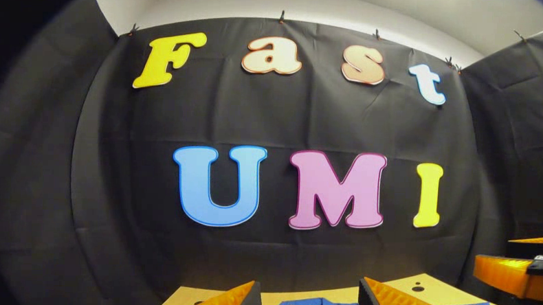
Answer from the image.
**Question:** Tell me the distance between the surface at (179, 85) and the surface at (163, 258).
**Answer:** approximately 737 millimetres

**Question:** Quick one: depth of the surface at (284, 108)?
**Answer:** approximately 755 millimetres

**Question:** Tell me how far into the scene the surface at (418, 248) sits, measured from the camera.
**Answer:** approximately 676 millimetres

**Question:** The surface at (400, 194) closer than 350 millimetres to the lens? Yes or no?
**Answer:** no

**Question:** The surface at (202, 158): less than 600 millimetres from camera? Yes or no?
**Answer:** no

**Question:** What depth does the camera see the surface at (163, 258) at?
**Answer:** approximately 670 millimetres

**Question:** Give me the depth of the surface at (179, 85).
**Answer:** approximately 761 millimetres

**Question:** The surface at (260, 160) is less than 1000 millimetres from camera, true? Yes or no?
**Answer:** yes

